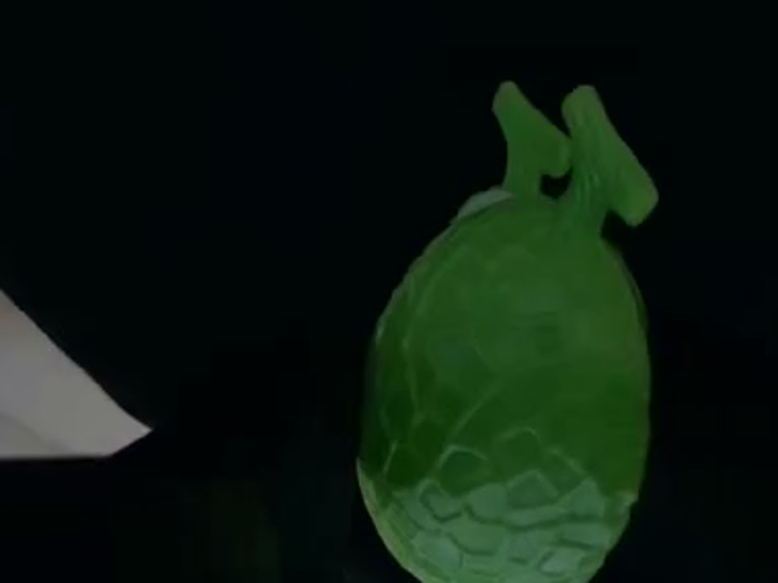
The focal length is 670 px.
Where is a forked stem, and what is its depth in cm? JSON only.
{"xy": [594, 171], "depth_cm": 9.2}
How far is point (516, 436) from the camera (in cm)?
8.4
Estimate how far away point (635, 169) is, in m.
0.092
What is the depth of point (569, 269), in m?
0.086
